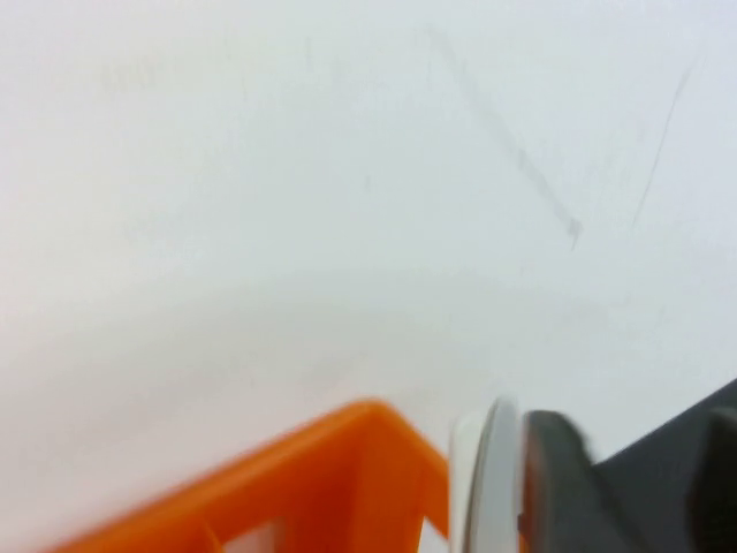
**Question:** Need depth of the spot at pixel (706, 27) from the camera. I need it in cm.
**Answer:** 36.7 cm.

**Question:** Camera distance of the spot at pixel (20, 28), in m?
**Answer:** Its depth is about 0.229 m.

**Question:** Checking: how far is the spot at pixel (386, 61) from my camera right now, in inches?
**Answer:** 11.3 in from the camera.

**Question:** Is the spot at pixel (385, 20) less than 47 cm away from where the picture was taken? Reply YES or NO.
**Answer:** YES

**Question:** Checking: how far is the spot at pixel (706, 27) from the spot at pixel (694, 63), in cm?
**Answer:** About 2.1 cm.

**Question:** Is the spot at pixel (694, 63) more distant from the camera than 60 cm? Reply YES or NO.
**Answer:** NO

